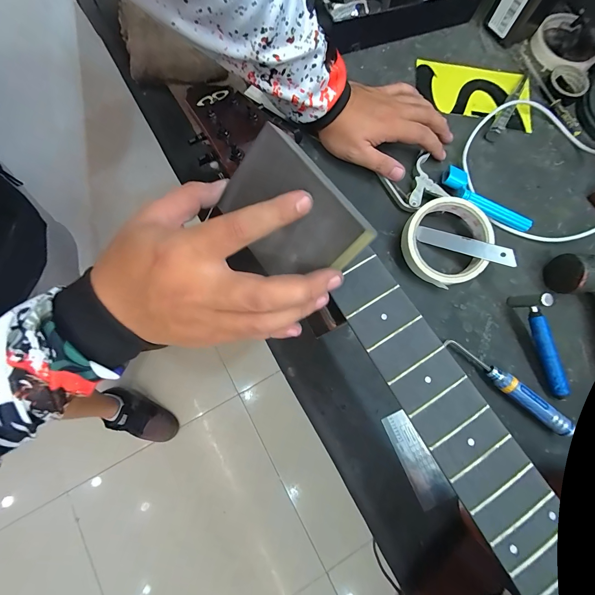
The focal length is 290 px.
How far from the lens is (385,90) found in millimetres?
339

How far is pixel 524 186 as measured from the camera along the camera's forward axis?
35.3cm

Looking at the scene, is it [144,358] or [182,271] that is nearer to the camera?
[182,271]

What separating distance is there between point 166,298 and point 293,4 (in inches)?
9.94

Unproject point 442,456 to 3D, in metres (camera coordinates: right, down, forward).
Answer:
(0.092, 0.101, 0.183)

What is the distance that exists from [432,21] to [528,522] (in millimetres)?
548

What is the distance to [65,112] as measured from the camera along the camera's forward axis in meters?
0.514

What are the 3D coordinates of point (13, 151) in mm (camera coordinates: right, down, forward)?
(-505, -259, 514)

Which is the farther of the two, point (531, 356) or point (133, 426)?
point (133, 426)

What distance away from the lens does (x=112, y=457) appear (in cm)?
90.6

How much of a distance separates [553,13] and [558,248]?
339 mm

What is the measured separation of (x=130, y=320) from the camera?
190mm

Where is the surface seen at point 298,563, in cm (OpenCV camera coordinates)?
(0.2, 85.0, 92.2)

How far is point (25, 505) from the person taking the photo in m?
0.900

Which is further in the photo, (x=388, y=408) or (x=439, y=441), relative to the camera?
(x=388, y=408)

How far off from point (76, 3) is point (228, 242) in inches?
20.86

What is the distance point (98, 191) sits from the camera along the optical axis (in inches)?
27.33

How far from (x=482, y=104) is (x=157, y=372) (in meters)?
1.080

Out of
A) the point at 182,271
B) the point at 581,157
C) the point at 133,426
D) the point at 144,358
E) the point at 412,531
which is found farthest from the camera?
the point at 144,358

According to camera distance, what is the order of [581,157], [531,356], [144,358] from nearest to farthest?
1. [531,356]
2. [581,157]
3. [144,358]

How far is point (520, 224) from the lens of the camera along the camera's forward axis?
0.327 m

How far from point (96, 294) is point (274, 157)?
0.479 feet

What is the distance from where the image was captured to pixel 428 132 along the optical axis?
32.5 cm
